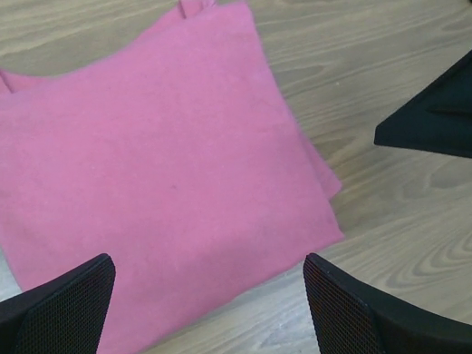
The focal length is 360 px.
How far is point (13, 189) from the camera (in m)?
0.24
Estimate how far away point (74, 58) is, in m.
0.29
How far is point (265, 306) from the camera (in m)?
0.29
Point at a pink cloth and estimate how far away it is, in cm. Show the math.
Pixel: (163, 157)
Edges: (1, 244), (278, 90)
Apparent size = sqrt((278 - 1)^2 + (244 - 90)^2) = 317 px
Real size ≈ 23.6 cm
Distance from the camera = focal length * real size / apparent size = 360 * 23.6 / 317 = 26.8 cm
